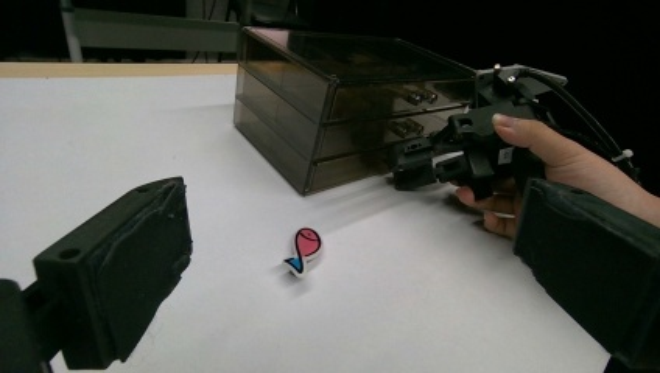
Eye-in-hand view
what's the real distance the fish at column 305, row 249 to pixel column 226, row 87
29.2 centimetres

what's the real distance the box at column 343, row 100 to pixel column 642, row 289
21.5 centimetres

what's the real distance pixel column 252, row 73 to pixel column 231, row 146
7.3 centimetres

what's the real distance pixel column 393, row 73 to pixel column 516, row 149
12.2 centimetres

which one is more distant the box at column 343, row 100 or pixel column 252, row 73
pixel column 252, row 73

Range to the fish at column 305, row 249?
23.7 centimetres

